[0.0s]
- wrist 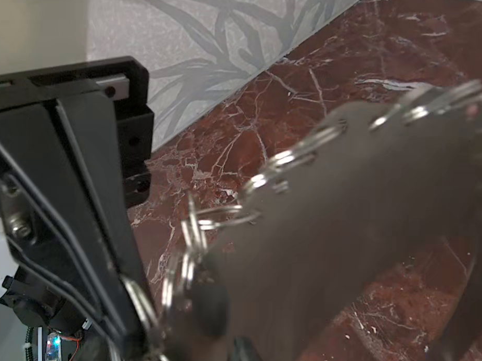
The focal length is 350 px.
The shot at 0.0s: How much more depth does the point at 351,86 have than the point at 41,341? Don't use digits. eleven centimetres
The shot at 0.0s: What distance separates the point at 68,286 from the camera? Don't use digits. eleven centimetres
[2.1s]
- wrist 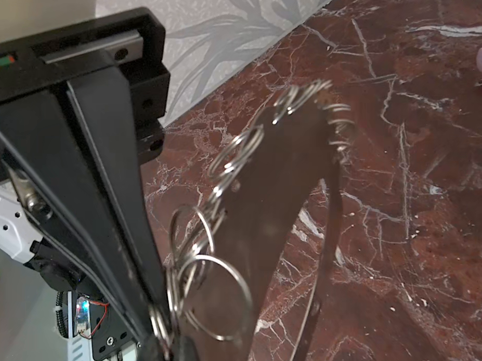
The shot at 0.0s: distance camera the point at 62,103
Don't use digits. eleven centimetres
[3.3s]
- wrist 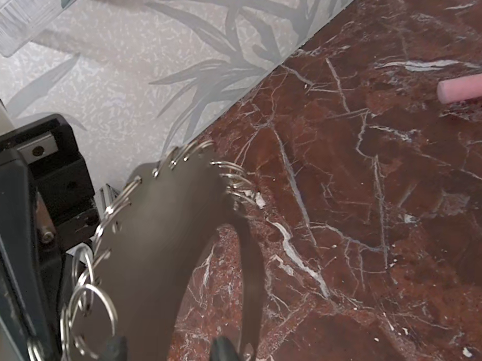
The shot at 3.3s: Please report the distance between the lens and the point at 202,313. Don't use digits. forty-seven centimetres
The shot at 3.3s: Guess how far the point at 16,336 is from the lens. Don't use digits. eleven centimetres
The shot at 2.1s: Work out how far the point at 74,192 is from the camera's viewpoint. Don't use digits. ten centimetres
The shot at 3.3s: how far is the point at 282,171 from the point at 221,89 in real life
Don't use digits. thirty centimetres
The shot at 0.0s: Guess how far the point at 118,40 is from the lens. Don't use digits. sixty-two centimetres
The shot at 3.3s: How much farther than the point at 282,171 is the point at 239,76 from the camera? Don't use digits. twenty-two centimetres
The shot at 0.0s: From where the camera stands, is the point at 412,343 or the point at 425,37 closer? the point at 412,343
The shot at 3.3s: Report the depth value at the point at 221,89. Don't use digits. seventy-six centimetres
